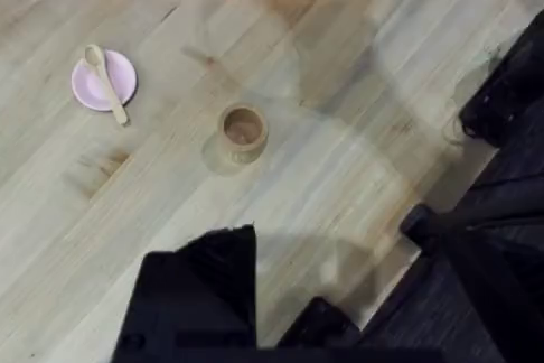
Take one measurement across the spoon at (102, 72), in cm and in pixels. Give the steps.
Physical size ≈ 11.2 cm
Edge pixels: (88, 45), (127, 122)
Size in the image = √((127 − 88)² + (122 − 45)²) = 86 px
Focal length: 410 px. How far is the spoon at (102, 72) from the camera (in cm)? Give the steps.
Depth = focal length × physical size ÷ size in the image = 410 × 11.2 ÷ 86 = 53.4 cm
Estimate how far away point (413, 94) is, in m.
0.54
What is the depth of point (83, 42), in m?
0.52
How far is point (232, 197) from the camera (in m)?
0.51
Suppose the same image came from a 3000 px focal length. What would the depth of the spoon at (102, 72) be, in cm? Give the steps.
Depth = focal length × physical size ÷ size in the image = 3000 × 11.2 ÷ 86 = 390.7 cm
